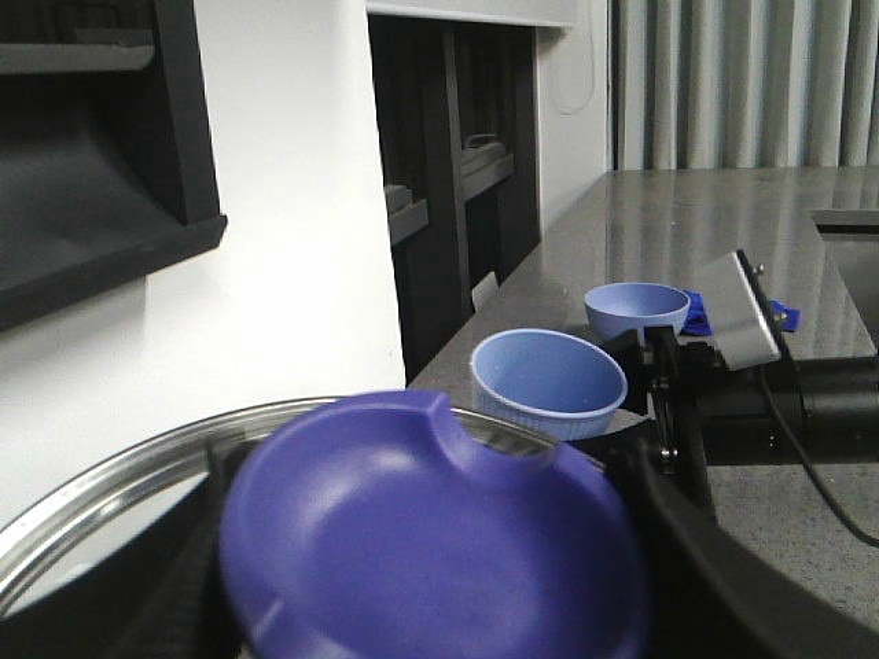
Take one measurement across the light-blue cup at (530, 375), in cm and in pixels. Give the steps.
True size: about 9.4 cm
Edge pixels: (471, 354), (619, 407)
Apparent size = sqrt((619 - 471)^2 + (407 - 354)^2) = 157 px
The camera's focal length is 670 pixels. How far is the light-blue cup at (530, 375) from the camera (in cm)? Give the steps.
Depth = focal length * true size / apparent size = 670 * 9.4 / 157 = 40.1 cm
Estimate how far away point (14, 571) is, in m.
0.146
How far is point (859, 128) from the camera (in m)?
2.215
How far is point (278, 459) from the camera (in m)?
0.090
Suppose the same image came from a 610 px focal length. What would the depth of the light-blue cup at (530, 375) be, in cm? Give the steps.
Depth = focal length * true size / apparent size = 610 * 9.4 / 157 = 36.5 cm
